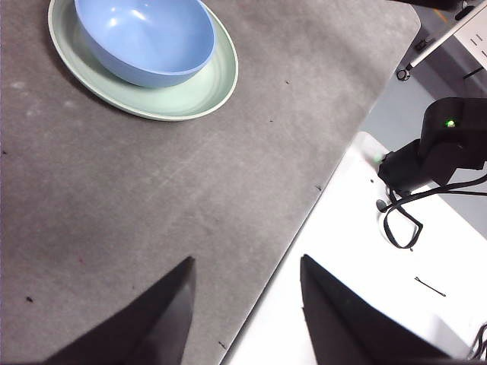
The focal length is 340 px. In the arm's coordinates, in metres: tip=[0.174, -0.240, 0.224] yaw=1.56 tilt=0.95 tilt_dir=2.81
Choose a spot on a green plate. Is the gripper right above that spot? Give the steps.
Green plate: at (198, 96)
Where the gripper would land: (149, 333)
Offset right in the image ≈ 0.017 m
Offset up in the image ≈ 0.252 m
Image right, in the arm's axes = (cos(yaw), sin(yaw)) = (cos(1.56), sin(1.56)) = (0.011, 1.000)
Image up, in the arm's axes = (-sin(yaw), cos(yaw)) = (-1.000, 0.011)
Move = offset right × image right + offset up × image up = 0.017 × (0.011, 1.000) + 0.252 × (-1.000, 0.011) = (-0.252, 0.020) m
Target = tip + move = (0.174, -0.240) + (-0.252, 0.020) = (-0.078, -0.220) m
Length of the move = √((-0.252)² + 0.020²) = 0.253 m
Lined up (within 0.02 m)? 0.253 ≥ 0.02, so no
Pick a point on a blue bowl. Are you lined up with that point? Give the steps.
Blue bowl: at (154, 43)
Where the gripper would land: (149, 333)
Offset right in the image ≈ -0.041 m
Offset up in the image ≈ 0.302 m
Image right, in the arm's axes = (cos(yaw), sin(yaw)) = (cos(1.56), sin(1.56)) = (0.011, 1.000)
Image up, in the arm's axes = (-sin(yaw), cos(yaw)) = (-1.000, 0.011)
Move = offset right × image right + offset up × image up = -0.041 × (0.011, 1.000) + 0.302 × (-1.000, 0.011) = (-0.302, -0.038) m
Target = tip + move = (0.174, -0.240) + (-0.302, -0.038) = (-0.128, -0.278) m
Length of the move = √((-0.302)² + (-0.038)²) = 0.304 m
Lined up (within 0.02 m)? 0.304 ≥ 0.02, so no
